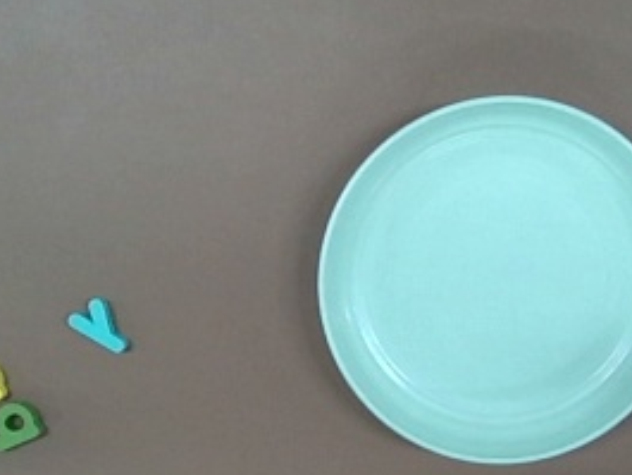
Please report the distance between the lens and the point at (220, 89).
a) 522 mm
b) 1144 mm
a) 522 mm
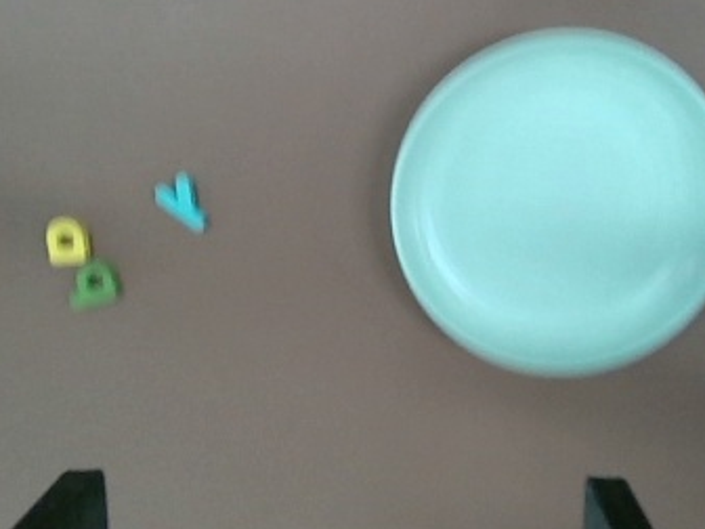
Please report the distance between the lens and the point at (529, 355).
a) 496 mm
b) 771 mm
a) 496 mm
